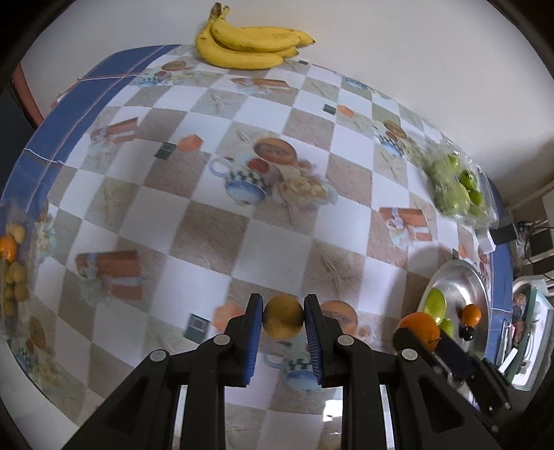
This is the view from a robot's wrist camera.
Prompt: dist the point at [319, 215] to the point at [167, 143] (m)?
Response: 0.206 meters

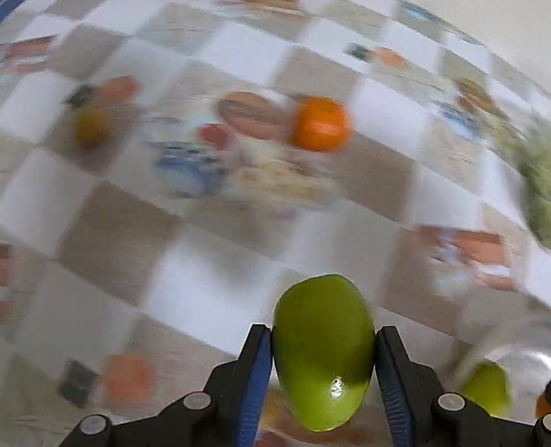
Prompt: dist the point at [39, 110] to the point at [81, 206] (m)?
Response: 0.101 meters

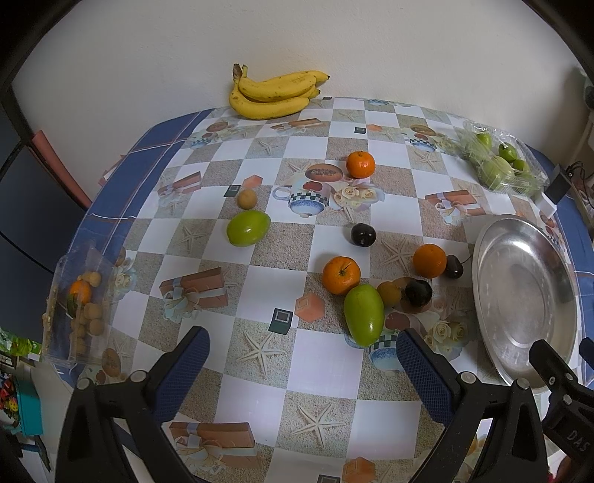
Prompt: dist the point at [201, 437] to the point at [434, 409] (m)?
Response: 0.226 meters

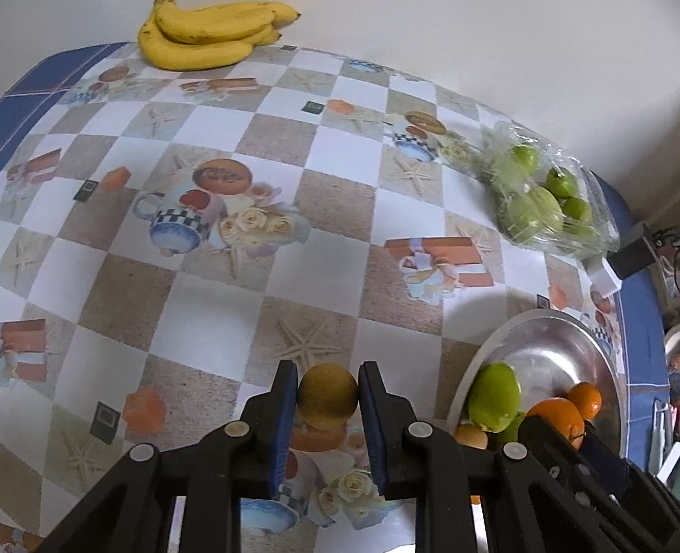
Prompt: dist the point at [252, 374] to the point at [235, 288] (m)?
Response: 0.061 meters

